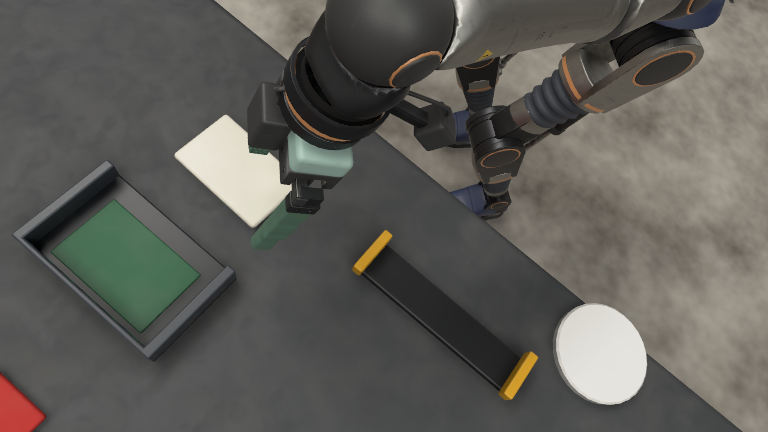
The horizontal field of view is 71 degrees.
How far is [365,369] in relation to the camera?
19.57 inches

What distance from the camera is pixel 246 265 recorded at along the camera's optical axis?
20.08 inches

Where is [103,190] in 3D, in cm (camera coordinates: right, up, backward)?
(-26.3, 2.4, -50.5)

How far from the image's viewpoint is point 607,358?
0.539 metres

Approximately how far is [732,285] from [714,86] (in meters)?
0.784

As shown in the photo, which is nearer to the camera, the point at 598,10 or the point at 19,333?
the point at 598,10

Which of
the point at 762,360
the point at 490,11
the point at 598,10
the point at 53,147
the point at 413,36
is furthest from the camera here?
the point at 762,360

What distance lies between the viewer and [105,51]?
56.2 centimetres

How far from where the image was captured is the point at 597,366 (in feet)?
1.751

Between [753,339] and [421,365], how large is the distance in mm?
1615

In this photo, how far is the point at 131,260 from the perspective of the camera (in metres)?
0.484

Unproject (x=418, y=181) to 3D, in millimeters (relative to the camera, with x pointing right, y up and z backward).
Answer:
(37, 37, -579)

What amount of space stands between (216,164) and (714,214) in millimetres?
1804

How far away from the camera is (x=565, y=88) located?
3.312ft

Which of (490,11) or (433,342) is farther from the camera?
(433,342)

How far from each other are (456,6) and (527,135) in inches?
35.91

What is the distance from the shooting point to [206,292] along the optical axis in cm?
46.9

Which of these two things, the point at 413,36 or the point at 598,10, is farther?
the point at 598,10

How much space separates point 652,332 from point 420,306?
1348 millimetres

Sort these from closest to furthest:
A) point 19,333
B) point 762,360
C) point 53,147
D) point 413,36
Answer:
point 413,36 < point 19,333 < point 53,147 < point 762,360

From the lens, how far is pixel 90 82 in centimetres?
54.6

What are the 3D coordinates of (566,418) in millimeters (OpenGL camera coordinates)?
(175, -195, -518)

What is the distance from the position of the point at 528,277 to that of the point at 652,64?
557 millimetres
